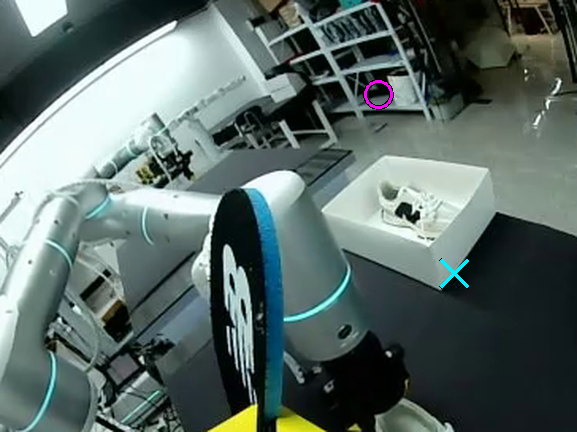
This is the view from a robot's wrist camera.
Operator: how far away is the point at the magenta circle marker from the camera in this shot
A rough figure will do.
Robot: 4.4 metres
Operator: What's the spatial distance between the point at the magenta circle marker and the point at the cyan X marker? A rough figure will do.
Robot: 4.2 metres
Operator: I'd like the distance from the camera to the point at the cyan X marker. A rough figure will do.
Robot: 0.7 metres
